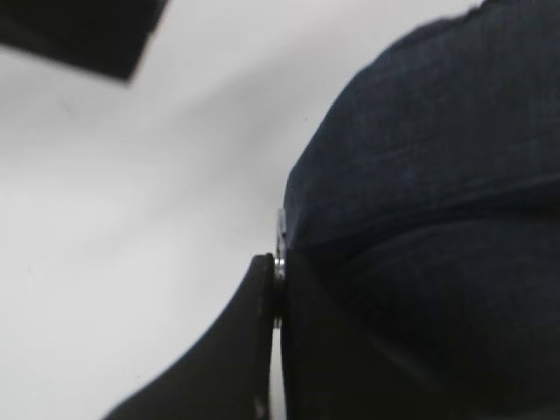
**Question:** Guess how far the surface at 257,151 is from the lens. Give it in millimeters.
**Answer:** About 319 mm

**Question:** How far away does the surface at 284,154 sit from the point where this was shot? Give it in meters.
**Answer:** About 0.317 m

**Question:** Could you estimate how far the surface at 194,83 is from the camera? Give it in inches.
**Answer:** About 14.2 in

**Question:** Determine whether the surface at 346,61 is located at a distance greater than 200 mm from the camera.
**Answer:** Yes

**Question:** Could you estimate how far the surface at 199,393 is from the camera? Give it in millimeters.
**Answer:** About 62 mm

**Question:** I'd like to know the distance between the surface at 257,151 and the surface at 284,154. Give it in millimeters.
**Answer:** About 20 mm

